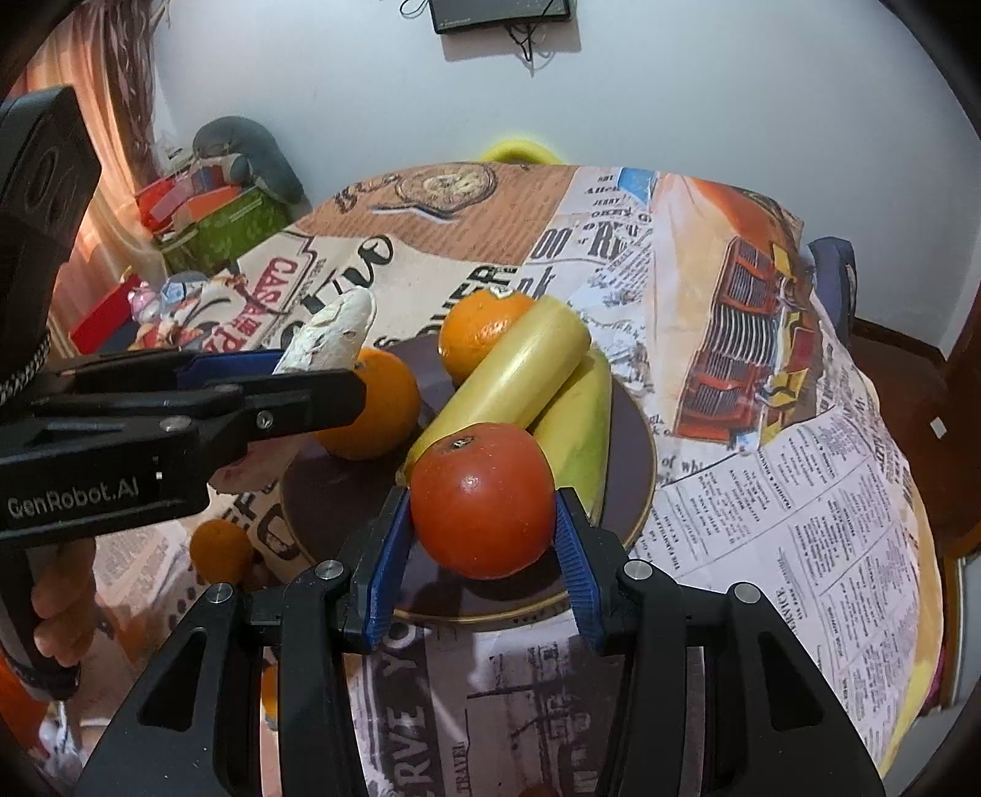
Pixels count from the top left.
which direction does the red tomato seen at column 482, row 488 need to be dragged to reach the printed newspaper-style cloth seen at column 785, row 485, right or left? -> right
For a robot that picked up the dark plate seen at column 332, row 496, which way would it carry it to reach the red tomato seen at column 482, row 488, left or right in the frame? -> right
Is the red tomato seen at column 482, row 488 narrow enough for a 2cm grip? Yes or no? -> no
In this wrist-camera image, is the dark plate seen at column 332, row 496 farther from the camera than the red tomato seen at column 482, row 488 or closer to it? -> farther
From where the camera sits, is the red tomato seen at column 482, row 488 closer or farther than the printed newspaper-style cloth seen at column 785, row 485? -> closer
